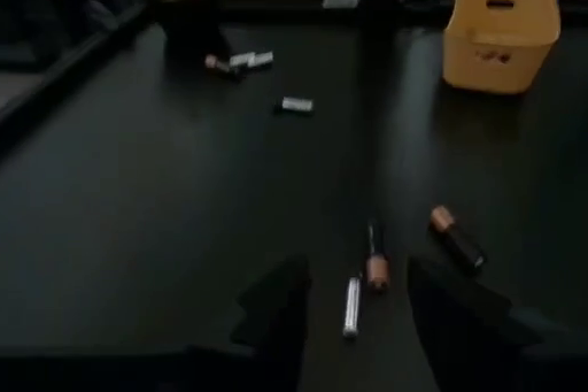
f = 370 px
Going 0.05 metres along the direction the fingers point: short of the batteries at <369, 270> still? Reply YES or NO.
YES

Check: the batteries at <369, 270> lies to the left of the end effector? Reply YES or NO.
NO

